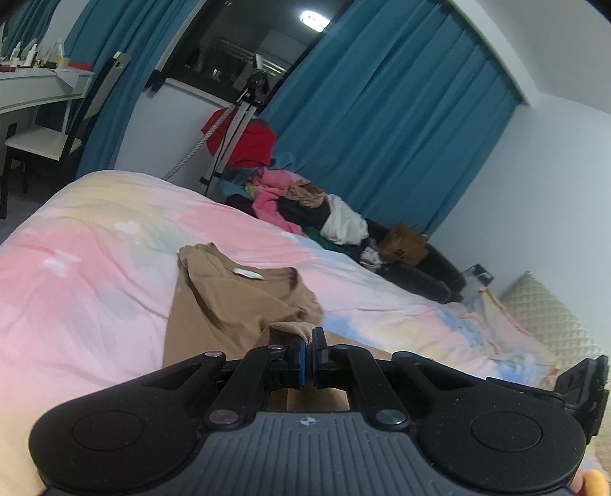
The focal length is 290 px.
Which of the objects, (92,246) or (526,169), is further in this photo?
(526,169)

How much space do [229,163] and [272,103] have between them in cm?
45.6

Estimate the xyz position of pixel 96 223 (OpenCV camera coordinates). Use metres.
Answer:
(-0.370, -0.074, 0.394)

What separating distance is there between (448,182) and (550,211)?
2.831 feet

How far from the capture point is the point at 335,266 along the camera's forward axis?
81.7 cm

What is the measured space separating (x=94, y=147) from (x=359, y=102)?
164.7 cm

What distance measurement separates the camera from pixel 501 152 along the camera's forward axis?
1.744 meters

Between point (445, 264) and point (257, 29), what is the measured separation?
2050 mm

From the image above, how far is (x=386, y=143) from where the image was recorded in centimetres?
172.0

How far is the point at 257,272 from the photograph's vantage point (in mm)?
570

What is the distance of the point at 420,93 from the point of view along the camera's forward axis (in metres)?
1.547

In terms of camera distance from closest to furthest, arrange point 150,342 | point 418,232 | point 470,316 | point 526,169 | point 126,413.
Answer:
point 126,413, point 150,342, point 470,316, point 526,169, point 418,232

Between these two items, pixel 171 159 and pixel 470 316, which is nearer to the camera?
pixel 470 316

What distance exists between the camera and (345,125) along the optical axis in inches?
64.32

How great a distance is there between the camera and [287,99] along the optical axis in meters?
1.443

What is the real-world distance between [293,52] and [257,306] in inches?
69.26

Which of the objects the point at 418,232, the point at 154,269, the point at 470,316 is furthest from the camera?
the point at 418,232

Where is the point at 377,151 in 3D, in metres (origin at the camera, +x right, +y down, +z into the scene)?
(0.464, -0.760, 1.759)

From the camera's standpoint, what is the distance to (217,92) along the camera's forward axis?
1444mm

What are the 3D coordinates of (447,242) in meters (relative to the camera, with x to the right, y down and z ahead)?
(1.085, -0.179, 2.029)

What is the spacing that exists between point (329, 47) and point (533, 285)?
1813mm

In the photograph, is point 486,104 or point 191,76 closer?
point 191,76

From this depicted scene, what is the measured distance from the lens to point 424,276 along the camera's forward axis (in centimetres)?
148.9
